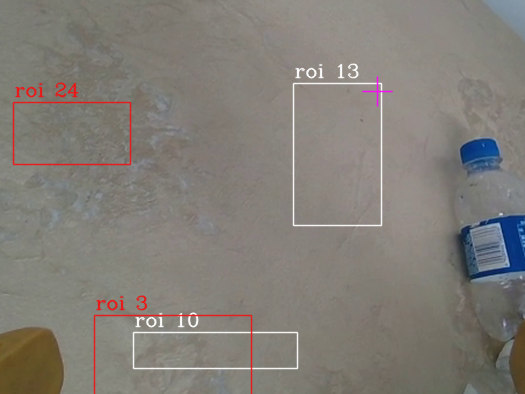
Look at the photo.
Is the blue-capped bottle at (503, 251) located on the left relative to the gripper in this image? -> no
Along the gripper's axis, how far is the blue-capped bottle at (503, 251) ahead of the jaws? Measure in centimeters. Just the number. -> 20.5
